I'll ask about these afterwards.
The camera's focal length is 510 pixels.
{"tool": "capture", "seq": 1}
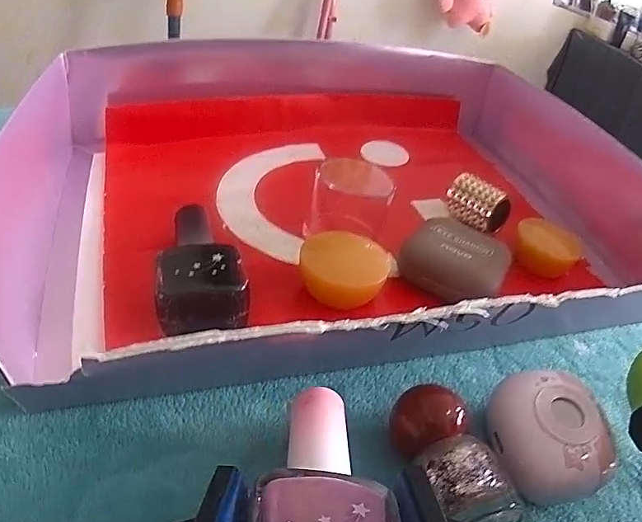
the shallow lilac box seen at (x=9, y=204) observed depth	7 inches
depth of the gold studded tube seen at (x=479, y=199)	10 inches
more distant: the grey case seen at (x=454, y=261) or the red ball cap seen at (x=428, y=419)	the grey case
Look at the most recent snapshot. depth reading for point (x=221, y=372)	6 inches
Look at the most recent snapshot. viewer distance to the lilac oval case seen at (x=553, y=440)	6 inches
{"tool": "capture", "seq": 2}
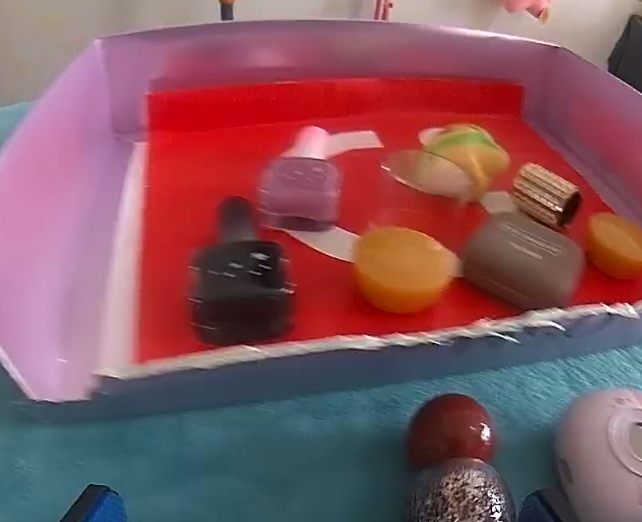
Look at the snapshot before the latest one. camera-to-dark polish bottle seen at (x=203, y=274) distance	7 inches
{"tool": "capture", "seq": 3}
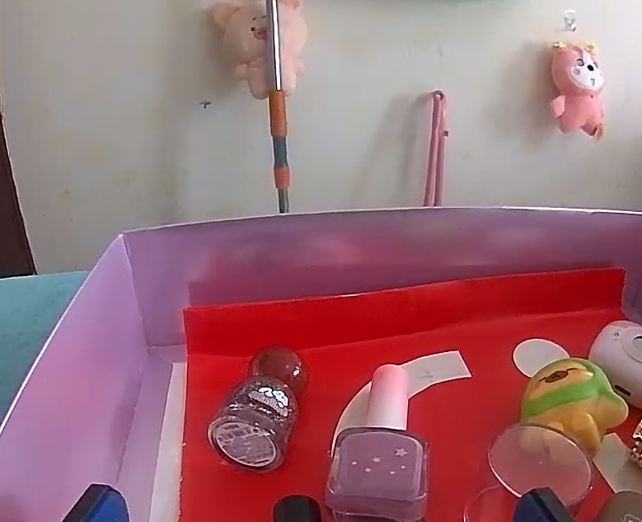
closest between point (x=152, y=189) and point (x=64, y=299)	point (x=64, y=299)
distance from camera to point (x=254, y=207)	49 inches
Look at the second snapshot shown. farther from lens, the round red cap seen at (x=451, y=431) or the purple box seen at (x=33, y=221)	the purple box
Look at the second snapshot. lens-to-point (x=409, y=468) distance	5 inches
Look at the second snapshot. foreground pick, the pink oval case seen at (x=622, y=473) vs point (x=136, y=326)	the pink oval case seen at (x=622, y=473)
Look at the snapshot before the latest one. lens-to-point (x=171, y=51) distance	11 inches
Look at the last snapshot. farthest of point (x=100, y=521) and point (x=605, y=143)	point (x=605, y=143)
